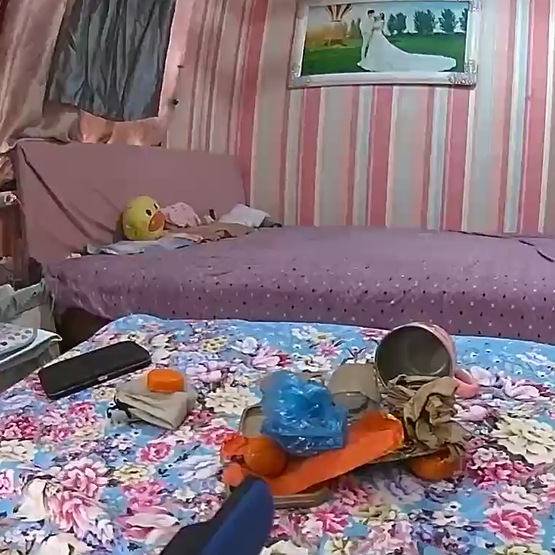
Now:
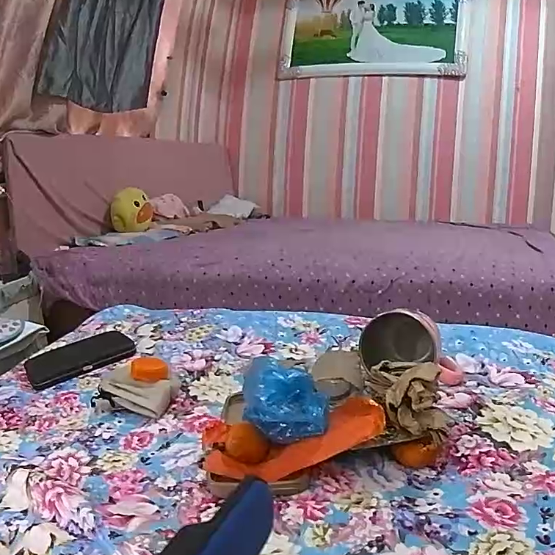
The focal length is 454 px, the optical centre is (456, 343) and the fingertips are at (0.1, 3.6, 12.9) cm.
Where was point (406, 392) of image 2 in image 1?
[424, 407]
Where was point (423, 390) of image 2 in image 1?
[441, 405]
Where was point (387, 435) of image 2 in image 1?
[406, 449]
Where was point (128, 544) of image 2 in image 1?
[145, 554]
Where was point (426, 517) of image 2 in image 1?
[444, 530]
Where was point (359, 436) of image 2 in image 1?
[378, 450]
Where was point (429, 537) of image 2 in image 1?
[447, 550]
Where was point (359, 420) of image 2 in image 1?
[377, 434]
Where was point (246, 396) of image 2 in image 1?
[264, 409]
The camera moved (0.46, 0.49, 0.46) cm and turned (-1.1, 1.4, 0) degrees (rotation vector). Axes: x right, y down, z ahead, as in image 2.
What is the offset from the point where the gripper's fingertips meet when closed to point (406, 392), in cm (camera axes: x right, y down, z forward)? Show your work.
In image 1: (424, 407)
Lens distortion: small
With the camera's turn undone = (424, 407) rotated by (1.1, -1.4, 0) degrees = (413, 398)
Shift in x = 413 − 406 = 7 px, too small to triangulate
Depth ≈ 31.7 cm
Right of the camera = (x − centre x) × depth ÷ focal length = (406 − 456) × 31.7 ÷ 454 = -3.5 cm
Down from the camera = (y − centre y) × depth ÷ focal length = (392 − 343) × 31.7 ÷ 454 = 3.4 cm
From the fingertips = (right, down, depth) − fingertips = (-3.5, 3.4, 31.7) − (0.1, 3.6, 12.9) = (-3.6, -0.2, 18.8) cm
Between the fingers? no
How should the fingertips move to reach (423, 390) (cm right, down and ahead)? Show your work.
In image 1: (441, 405)
Lens distortion: small
With the camera's turn undone = (441, 405) rotated by (1.1, -1.4, 0) degrees = (430, 396)
Shift in x = 430 − 423 = 7 px, too small to triangulate
Depth ≈ 31.0 cm
Right of the camera = (x − centre x) × depth ÷ focal length = (423 − 456) × 31.0 ÷ 454 = -2.3 cm
Down from the camera = (y − centre y) × depth ÷ focal length = (390 − 343) × 31.0 ÷ 454 = 3.2 cm
From the fingertips = (right, down, depth) − fingertips = (-2.3, 3.2, 31.0) − (0.1, 3.6, 12.9) = (-2.4, -0.4, 18.1) cm
Between the fingers? no
